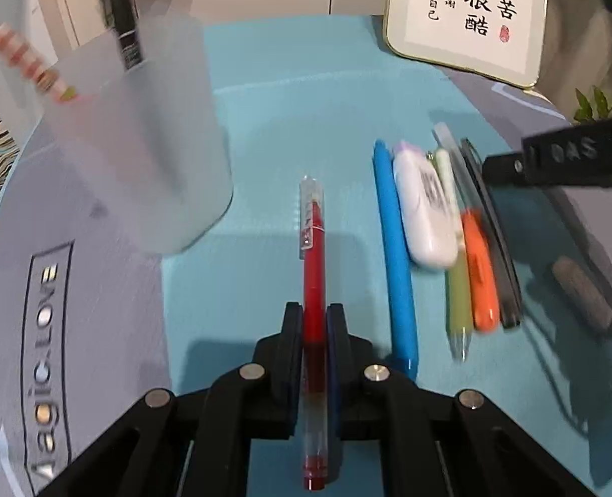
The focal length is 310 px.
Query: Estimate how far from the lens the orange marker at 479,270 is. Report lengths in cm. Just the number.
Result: 12.9
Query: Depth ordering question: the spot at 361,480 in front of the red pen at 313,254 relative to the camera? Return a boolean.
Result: true
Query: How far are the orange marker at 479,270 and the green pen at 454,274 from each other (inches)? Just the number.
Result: 0.5
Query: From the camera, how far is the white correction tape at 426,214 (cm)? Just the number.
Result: 13.4
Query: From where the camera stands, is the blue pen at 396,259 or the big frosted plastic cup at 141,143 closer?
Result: big frosted plastic cup
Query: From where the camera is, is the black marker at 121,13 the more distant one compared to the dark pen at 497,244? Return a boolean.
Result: false
